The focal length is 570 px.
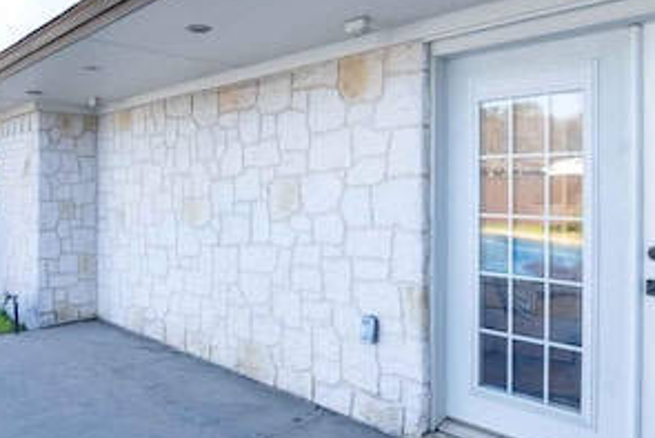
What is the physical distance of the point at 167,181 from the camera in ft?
18.5

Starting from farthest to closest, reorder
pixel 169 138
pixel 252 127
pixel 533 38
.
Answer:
pixel 169 138
pixel 252 127
pixel 533 38

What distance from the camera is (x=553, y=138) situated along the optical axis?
3.29 meters

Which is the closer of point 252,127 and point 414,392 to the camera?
point 414,392

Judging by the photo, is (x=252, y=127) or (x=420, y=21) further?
(x=252, y=127)

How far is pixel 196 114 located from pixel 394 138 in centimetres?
233

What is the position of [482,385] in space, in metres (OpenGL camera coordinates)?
(0.92, -1.01, -3.59)

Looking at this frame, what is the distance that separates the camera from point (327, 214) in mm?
4147

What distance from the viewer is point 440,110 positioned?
12.0 ft

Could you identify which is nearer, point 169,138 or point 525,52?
point 525,52

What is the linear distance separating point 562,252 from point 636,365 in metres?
0.65

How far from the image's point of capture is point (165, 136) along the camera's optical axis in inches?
223

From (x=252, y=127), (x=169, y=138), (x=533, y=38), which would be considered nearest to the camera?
(x=533, y=38)

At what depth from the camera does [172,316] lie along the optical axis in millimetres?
5601

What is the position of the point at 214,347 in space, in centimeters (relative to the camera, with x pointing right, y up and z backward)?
(-105, -117, -513)

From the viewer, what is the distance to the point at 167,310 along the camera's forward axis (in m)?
5.66

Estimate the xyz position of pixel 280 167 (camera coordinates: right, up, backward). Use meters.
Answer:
(-0.39, 0.40, -4.48)

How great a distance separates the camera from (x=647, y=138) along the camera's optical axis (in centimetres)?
295

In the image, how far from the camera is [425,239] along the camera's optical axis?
360 centimetres

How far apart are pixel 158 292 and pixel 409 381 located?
122 inches

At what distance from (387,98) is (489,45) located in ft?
2.24

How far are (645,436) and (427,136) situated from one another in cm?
193

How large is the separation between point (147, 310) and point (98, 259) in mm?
1230
